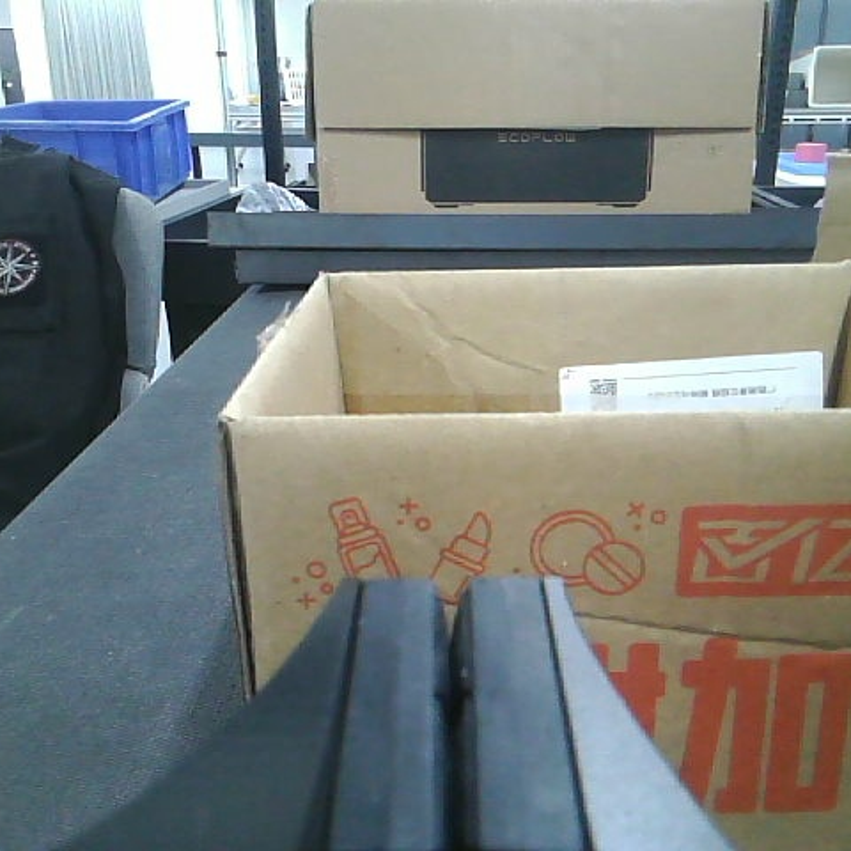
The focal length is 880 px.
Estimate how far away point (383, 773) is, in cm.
7.0
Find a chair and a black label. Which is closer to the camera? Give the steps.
Chair: at (2, 339), depth ≈ 108.3 cm
Black label: at (538, 169), depth ≈ 94.9 cm
Comparison: 94.9 < 108.3
Answer: black label
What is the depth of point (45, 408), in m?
1.090
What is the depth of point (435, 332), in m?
0.343
